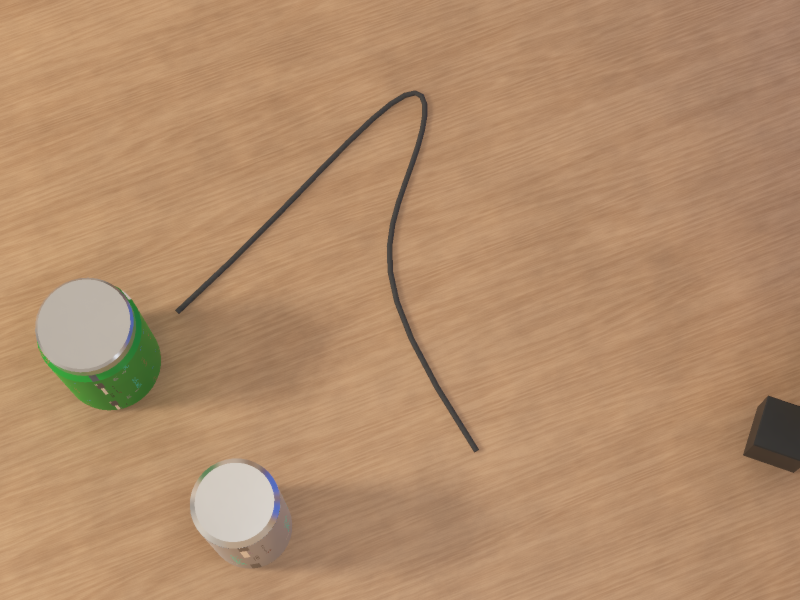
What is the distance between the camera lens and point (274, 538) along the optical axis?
116.3cm

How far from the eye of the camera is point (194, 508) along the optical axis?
1.129 m

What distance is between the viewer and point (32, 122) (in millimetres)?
1352

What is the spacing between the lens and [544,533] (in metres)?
1.243

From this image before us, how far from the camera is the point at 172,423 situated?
127.2 cm

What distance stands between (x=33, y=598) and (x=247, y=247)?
33.3 cm

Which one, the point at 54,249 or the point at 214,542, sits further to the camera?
the point at 54,249

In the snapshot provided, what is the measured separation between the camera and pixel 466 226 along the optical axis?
4.330 feet

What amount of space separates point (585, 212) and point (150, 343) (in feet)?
1.254

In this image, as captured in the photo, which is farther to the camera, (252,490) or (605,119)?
(605,119)

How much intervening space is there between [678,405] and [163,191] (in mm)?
470

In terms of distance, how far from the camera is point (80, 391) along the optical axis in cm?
121.6

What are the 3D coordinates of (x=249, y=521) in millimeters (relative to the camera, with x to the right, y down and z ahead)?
(-109, 160, 1126)

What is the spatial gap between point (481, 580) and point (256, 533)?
20.8 cm

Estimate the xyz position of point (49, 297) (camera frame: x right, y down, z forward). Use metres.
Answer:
(-0.265, -0.002, 1.179)

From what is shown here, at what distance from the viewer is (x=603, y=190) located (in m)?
1.328

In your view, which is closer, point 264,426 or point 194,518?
point 194,518
